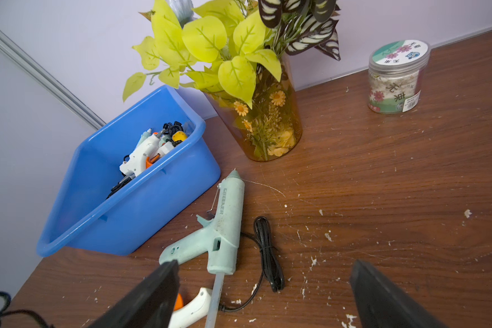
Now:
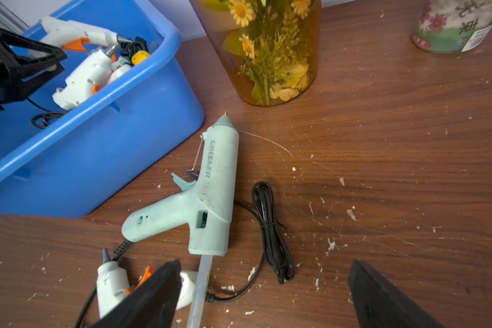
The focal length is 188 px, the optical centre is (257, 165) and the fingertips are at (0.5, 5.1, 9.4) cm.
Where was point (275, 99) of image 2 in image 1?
[272, 155]
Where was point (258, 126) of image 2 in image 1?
[260, 176]
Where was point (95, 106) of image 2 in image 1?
[153, 172]
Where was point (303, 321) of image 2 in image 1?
[293, 324]
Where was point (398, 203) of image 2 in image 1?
[362, 225]
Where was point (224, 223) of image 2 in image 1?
[233, 247]
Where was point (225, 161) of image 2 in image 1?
[233, 201]
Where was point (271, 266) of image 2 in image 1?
[268, 280]
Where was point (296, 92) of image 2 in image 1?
[286, 150]
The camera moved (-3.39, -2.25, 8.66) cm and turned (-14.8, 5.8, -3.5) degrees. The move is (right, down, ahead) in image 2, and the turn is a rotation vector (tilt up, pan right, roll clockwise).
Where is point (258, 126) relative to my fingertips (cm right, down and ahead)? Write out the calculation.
Same point in image 1: (260, 176)
Lens distortion: small, but non-square pixels can throw off triangulation
Depth ~ 29.3 cm
Right of the camera ~ 0.1 cm
Down from the camera ~ -5.8 cm
From the fingertips = (right, down, depth) - fingertips = (0.1, -5.8, 29.3) - (0.5, 5.1, 9.4) = (-0.4, -10.9, 19.9) cm
Is that point where the fingertips would close? no
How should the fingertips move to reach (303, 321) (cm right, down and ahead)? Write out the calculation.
Same point in image 1: (293, 324)
Lens distortion: small
Corrected for the turn = (293, 324) rotated by (14.8, -5.8, 3.5) degrees = (263, 254)
Disparity in y = 254 - 321 = -67 px
Pixels from centre = 254 - 165 = 89 px
Depth = (focal length * move down - pixels from centre * move ahead) / disparity = (188 * (-2.25) - 89 * 8.66) / (-67) = (-423 - 770.74) / (-67) = -1193.74 / (-67) = 17.8 cm
Right of the camera ~ 4.2 cm
Down from the camera ~ 13.8 cm
From the fingertips = (right, down, depth) - fingertips = (4.2, 13.8, 17.8) - (0.5, 5.1, 9.4) = (3.7, 8.7, 8.4) cm
Is that point where the fingertips would close? no
